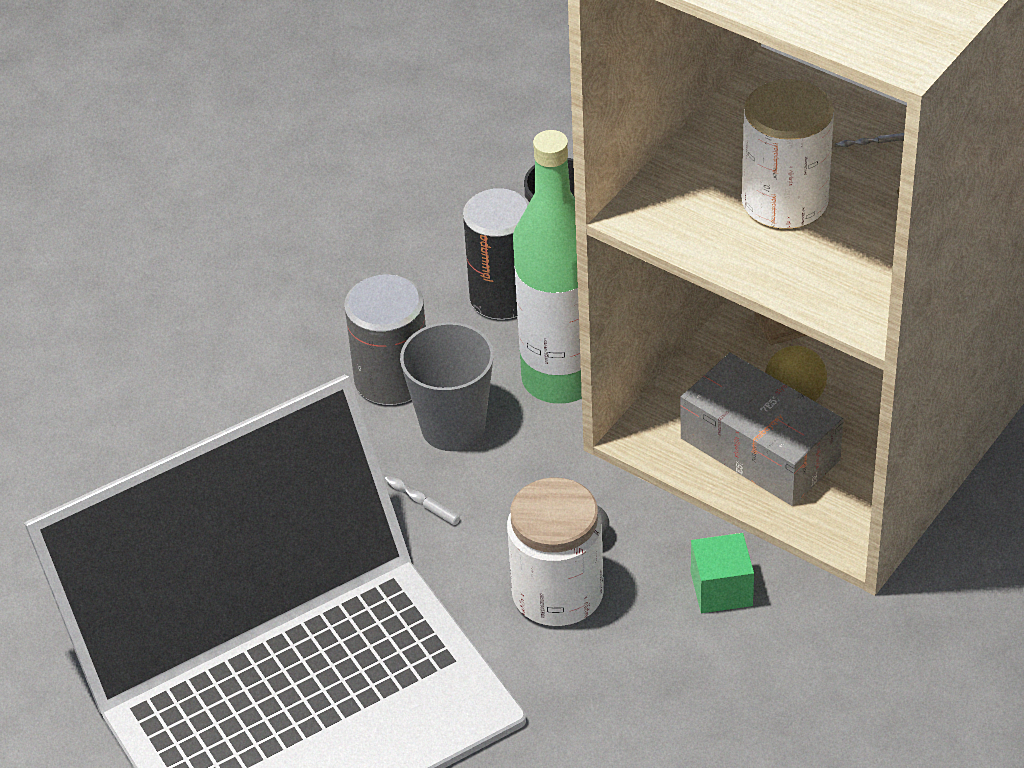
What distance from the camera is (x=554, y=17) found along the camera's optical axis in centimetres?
290.8

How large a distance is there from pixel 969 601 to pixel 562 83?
801mm

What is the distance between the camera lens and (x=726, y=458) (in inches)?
95.53

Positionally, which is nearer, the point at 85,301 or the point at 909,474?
the point at 909,474

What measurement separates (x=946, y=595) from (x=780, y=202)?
15.63 inches

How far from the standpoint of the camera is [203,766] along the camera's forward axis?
2.23m

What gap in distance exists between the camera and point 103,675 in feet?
7.43

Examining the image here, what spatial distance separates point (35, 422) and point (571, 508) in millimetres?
574

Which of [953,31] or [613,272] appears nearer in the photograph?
[953,31]

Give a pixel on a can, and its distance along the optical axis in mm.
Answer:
(382,334), 2445 mm

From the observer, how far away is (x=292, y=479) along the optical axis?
2.30m

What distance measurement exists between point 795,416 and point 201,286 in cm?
63.5

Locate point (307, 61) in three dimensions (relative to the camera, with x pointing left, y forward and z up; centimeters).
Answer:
(22.4, 287.5, 35.3)

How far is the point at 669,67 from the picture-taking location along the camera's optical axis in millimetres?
2258

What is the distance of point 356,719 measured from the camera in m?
2.26

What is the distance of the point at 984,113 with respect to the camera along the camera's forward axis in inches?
80.50

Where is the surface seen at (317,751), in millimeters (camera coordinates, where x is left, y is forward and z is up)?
(165, 2236, -312)

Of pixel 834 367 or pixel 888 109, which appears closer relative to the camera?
pixel 888 109
